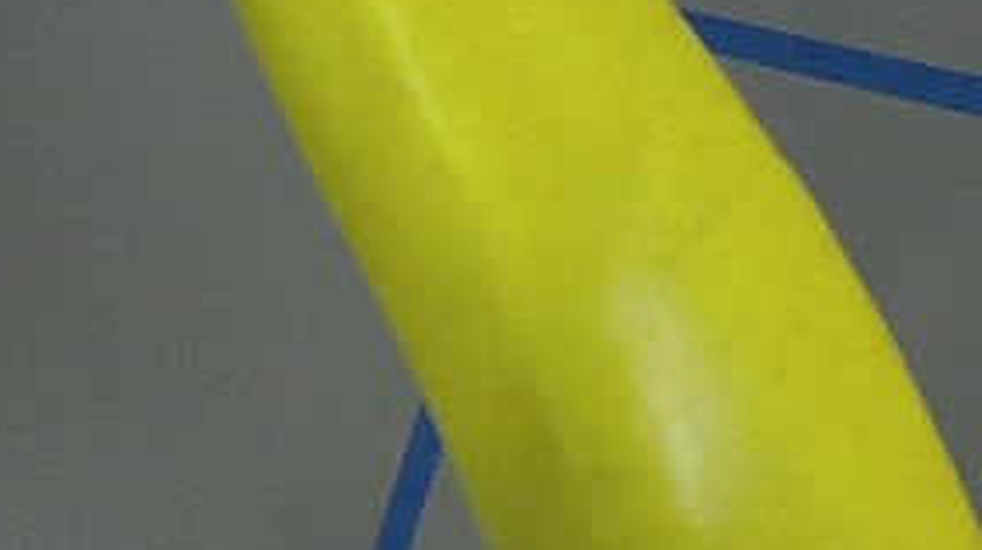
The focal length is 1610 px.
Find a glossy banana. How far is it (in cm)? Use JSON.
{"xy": [715, 496], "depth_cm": 13.3}
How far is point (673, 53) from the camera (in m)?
0.161
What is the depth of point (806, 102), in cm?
42.0
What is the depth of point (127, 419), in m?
0.457
